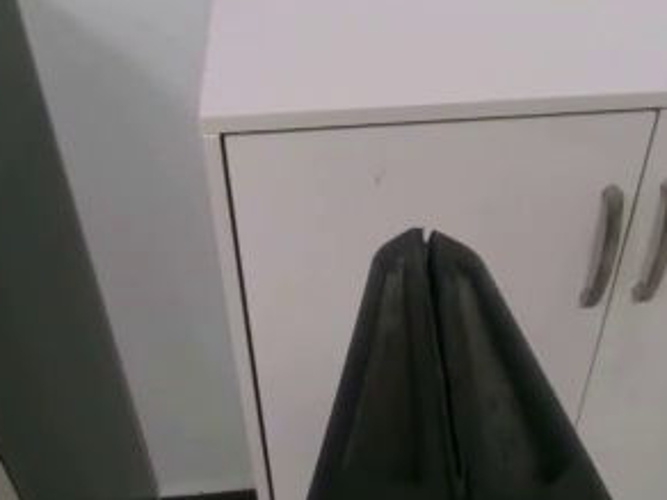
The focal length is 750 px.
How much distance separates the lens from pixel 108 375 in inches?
30.47

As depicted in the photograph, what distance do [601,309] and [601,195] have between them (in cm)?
9.2

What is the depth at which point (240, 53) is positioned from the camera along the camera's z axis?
44.7 centimetres

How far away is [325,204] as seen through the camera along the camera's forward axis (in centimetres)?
41.7

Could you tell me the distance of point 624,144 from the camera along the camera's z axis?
1.355ft

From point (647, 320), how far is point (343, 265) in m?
0.213

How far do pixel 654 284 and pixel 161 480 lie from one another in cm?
71.0

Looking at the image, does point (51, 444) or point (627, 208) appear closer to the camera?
point (627, 208)

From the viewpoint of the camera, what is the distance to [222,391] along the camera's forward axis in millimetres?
870

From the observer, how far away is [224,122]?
38.2cm

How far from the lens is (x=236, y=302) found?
1.478ft

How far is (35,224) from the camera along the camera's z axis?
0.603m

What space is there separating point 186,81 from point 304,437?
0.316 meters

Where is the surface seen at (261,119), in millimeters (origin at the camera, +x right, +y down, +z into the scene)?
(-36, -65, 383)

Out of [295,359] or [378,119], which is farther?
[295,359]

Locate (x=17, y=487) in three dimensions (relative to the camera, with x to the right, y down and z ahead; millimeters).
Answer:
(-227, 170, 542)

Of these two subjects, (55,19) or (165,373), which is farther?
(165,373)

